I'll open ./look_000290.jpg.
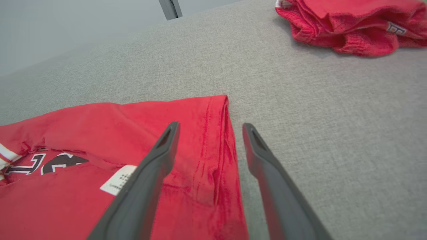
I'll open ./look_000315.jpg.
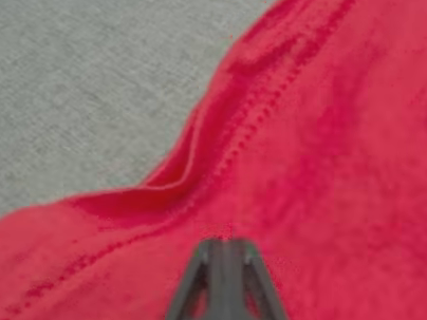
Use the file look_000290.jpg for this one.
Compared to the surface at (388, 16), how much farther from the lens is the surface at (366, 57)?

Around 2.5 cm.

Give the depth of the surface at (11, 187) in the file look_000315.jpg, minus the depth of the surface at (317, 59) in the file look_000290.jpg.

-5.3 cm.

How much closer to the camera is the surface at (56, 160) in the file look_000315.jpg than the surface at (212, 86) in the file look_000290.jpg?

5.3 cm.

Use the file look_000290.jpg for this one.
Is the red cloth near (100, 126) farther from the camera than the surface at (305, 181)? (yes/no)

Yes.

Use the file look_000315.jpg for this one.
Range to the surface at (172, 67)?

Around 16.7 cm.

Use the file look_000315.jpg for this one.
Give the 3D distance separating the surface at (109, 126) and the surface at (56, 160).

Around 1.8 cm.

